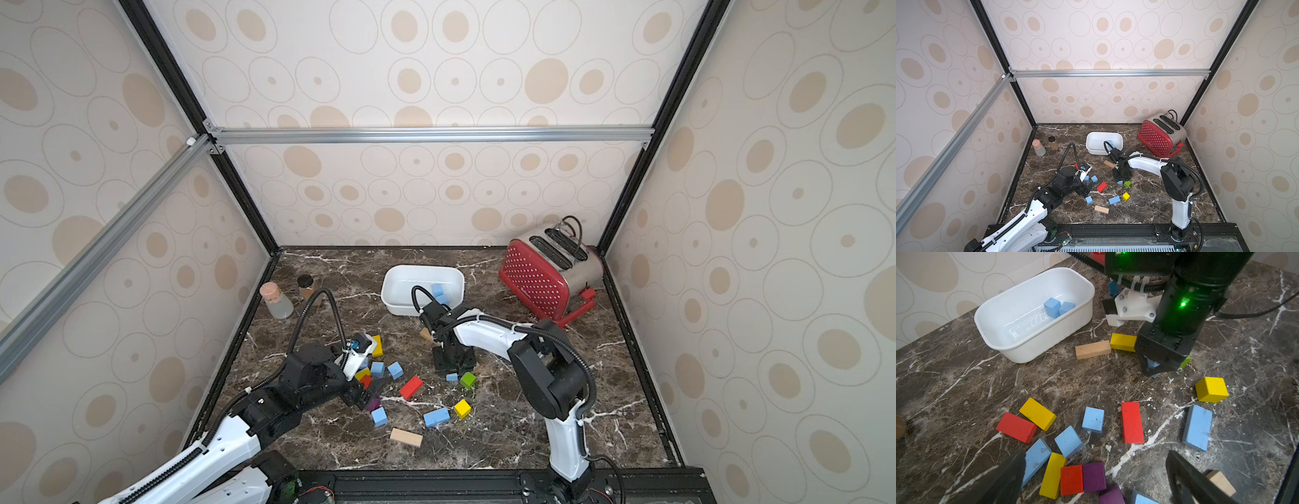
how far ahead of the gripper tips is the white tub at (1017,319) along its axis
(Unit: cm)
32.8 cm

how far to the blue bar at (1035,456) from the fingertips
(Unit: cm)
16.0 cm

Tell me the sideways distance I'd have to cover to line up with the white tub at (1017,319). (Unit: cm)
Left by 20.3 cm

